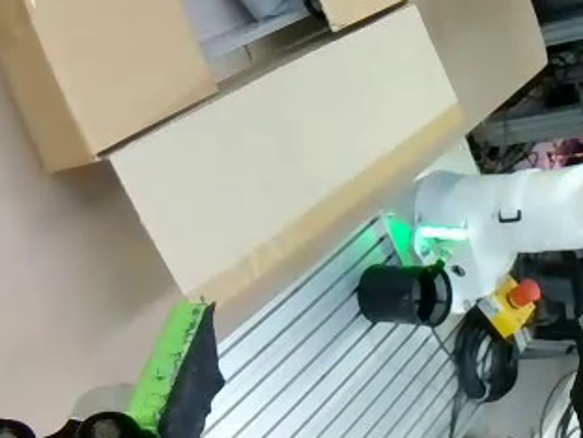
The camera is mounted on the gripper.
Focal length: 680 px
Can you tell how far the spot at pixel (410, 49) is from the camera? (in cm) Answer in a sentence.
=> The camera sees the spot at pixel (410, 49) at a depth of 59.8 cm.
If I'm looking through this camera, how far away is the spot at pixel (455, 272)? (in cm) Answer in a sentence.
=> The range from the camera to the spot at pixel (455, 272) is 96.7 cm.
Which one is deeper in the image, the spot at pixel (92, 412) or the spot at pixel (466, 377)? Answer in a sentence.
=> Between the spot at pixel (466, 377) and the spot at pixel (92, 412), the greater distance from the camera belongs to the spot at pixel (466, 377).
How far off is the spot at pixel (412, 17) from whoever took this picture? (in cm) Answer in a sentence.
=> The spot at pixel (412, 17) appears at a camera distance of 60.4 cm.
So how far away from us is the spot at pixel (199, 233) in this picture? (in cm) Answer in a sentence.
=> By my estimate, the spot at pixel (199, 233) is 44.8 cm from the camera.
Distance of the spot at pixel (322, 81) from the lens? (in cm) Answer in a sentence.
=> By my estimate, the spot at pixel (322, 81) is 53.2 cm from the camera.
